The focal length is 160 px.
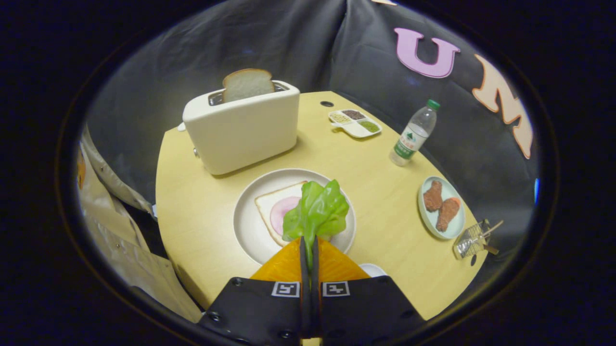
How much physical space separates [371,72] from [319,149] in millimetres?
523

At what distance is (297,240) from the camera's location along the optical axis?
13.1 centimetres

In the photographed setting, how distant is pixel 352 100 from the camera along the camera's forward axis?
674 millimetres

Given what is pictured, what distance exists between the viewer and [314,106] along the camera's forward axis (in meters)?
0.538

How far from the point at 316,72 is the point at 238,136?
717 millimetres

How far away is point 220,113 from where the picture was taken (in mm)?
183

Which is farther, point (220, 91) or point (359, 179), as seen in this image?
point (359, 179)

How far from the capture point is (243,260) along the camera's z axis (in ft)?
0.685

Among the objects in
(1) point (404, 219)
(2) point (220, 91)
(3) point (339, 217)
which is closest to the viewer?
(3) point (339, 217)

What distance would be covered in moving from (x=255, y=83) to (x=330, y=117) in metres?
0.301

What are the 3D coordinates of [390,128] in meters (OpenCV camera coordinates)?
(0.302, -0.224, 0.526)

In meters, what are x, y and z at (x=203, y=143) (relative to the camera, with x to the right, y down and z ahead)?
(-0.179, -0.068, 0.210)

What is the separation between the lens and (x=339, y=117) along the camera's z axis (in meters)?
0.471

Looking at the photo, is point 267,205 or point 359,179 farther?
point 359,179

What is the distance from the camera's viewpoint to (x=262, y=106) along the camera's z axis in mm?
220

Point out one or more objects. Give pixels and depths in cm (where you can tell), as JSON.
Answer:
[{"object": "white plate", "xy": [245, 226], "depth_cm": 23.4}, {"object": "small wire basket", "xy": [474, 238]}, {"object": "leafy greens", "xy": [317, 209], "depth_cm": 14.8}, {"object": "white toaster", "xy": [242, 129], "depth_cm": 23.7}, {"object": "water bottle", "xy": [414, 134]}]

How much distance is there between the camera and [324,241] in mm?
128

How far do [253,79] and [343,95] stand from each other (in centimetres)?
62.5
